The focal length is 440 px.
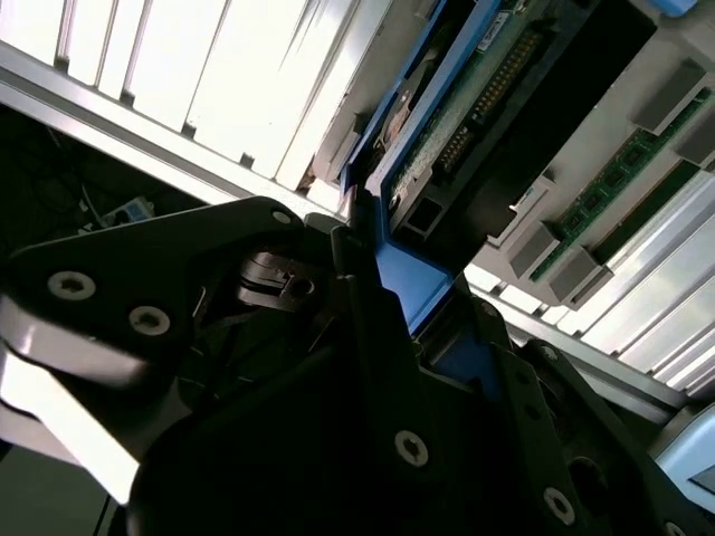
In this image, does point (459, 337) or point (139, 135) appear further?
point (139, 135)

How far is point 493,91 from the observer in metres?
0.110

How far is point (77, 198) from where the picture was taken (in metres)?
1.187

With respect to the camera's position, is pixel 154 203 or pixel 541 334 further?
pixel 154 203

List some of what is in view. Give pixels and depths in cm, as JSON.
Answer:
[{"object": "disk", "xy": [469, 101], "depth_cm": 11.7}]

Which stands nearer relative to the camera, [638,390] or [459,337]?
[459,337]

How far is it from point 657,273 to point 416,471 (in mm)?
326

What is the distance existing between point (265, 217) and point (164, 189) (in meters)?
1.189

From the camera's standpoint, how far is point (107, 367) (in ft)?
0.208

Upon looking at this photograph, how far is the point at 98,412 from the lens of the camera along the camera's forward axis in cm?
6.3

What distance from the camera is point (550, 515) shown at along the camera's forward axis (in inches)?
2.55

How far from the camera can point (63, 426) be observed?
0.067 meters

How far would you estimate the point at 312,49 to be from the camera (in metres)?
0.249

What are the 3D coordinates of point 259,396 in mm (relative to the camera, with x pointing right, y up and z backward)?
(-15, -21, -71)

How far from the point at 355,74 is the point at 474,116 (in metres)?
0.162

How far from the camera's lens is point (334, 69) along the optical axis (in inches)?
10.00

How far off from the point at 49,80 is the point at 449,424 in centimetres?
30.4

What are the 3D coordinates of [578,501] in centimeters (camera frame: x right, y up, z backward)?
(3.6, -3.8, -7.1)
